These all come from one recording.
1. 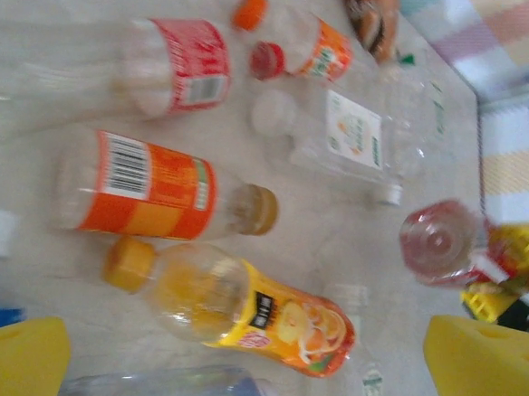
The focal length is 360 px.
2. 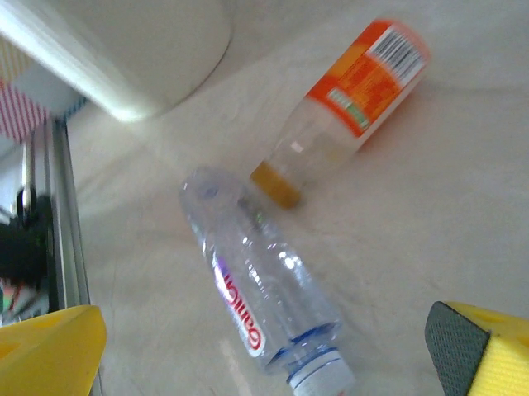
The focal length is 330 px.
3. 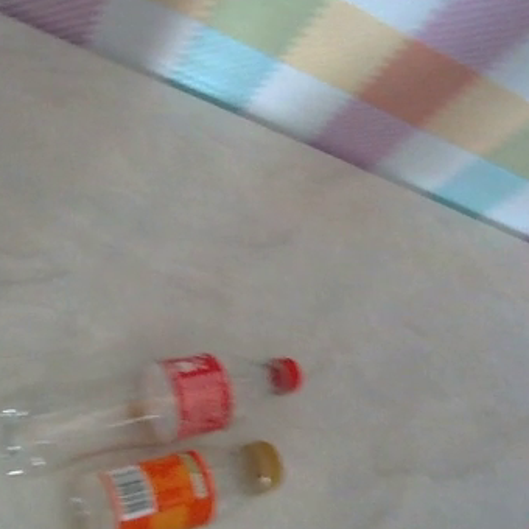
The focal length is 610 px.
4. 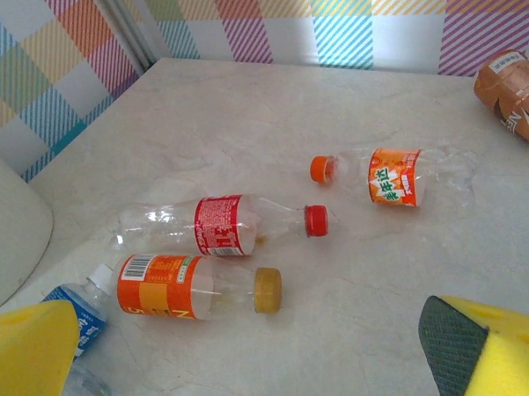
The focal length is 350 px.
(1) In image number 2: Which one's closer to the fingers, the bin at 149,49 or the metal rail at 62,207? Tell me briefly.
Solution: Closer one's the bin.
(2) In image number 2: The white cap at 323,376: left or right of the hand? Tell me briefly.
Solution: For the white cap at 323,376, it's right.
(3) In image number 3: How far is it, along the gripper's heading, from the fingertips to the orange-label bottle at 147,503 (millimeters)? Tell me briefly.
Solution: 232 millimeters along the approach axis.
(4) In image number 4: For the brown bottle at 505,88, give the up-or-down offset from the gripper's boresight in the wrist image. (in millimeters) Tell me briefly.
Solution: Nudge it 8 millimeters up.
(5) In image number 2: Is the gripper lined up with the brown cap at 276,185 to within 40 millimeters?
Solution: yes
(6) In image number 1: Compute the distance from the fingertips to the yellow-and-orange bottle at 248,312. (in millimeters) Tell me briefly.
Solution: 138 millimeters away.
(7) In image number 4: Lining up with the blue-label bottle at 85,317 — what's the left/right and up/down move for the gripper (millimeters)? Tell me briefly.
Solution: The offset is 155 millimeters left and 187 millimeters down.
